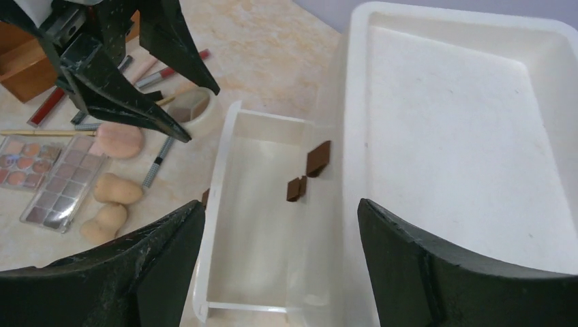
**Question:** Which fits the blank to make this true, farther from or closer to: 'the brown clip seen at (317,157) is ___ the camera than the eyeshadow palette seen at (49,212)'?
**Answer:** closer to

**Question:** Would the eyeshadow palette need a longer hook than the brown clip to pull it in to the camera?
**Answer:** yes

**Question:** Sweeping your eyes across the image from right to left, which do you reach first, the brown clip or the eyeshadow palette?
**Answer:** the brown clip

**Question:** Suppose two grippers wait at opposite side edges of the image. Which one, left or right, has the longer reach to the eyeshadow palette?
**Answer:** right

